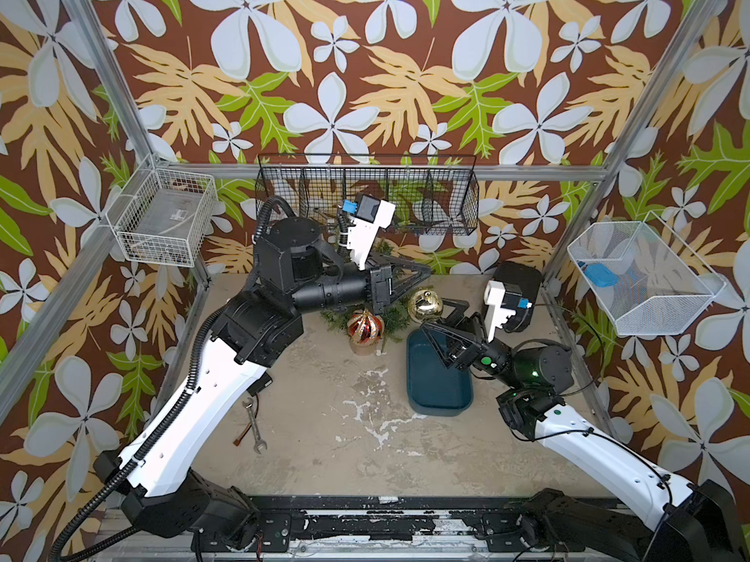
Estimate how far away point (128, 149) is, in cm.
86.6
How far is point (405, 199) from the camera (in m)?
1.02
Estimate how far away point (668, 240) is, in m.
0.78
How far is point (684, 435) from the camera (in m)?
0.74
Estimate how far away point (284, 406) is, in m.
0.94
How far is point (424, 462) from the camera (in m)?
0.86
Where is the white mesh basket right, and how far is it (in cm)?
(660, 288), 80.1 cm
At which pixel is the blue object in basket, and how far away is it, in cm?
(600, 273), 88.0 cm
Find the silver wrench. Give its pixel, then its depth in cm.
(247, 403), 93.9 cm
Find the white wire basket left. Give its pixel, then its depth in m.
(165, 216), 0.874 m
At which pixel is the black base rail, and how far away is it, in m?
(396, 523), 0.774 m
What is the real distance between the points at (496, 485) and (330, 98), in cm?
96.7
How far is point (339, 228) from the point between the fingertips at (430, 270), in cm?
14.2
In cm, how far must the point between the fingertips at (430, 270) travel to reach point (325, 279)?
15.2
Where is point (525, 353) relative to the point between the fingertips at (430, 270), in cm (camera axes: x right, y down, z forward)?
15.3, 12.0, 4.4
